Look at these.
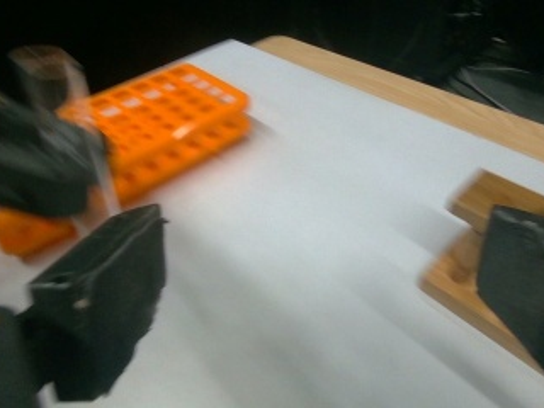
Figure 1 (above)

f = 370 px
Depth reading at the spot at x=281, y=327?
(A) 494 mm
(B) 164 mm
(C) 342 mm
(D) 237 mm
D
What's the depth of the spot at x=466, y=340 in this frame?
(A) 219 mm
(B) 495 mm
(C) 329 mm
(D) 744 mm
A
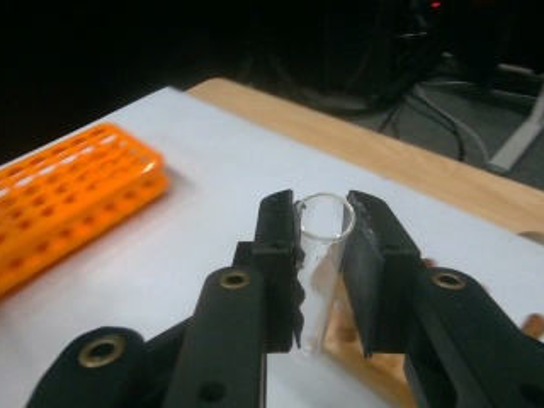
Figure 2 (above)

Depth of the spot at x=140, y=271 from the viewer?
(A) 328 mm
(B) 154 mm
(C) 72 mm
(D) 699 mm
A
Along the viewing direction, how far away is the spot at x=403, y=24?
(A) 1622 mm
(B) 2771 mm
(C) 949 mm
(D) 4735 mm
A
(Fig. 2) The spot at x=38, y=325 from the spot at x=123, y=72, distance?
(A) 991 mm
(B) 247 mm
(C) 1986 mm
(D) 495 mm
A
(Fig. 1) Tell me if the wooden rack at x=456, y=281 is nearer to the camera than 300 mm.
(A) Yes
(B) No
A
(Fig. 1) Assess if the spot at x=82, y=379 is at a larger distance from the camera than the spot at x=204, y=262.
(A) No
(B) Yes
A
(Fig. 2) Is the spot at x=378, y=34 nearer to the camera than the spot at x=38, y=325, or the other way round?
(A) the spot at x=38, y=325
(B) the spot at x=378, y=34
A
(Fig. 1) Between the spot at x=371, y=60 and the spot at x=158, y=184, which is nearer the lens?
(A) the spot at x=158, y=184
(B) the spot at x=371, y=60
A
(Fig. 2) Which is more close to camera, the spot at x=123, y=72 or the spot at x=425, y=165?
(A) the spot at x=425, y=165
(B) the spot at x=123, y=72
A
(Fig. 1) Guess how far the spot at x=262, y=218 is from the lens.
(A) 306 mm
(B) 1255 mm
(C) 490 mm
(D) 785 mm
A
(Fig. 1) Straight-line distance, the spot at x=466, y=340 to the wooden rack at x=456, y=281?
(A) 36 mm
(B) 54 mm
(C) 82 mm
A
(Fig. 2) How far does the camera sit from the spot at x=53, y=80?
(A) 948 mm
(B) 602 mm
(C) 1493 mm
A
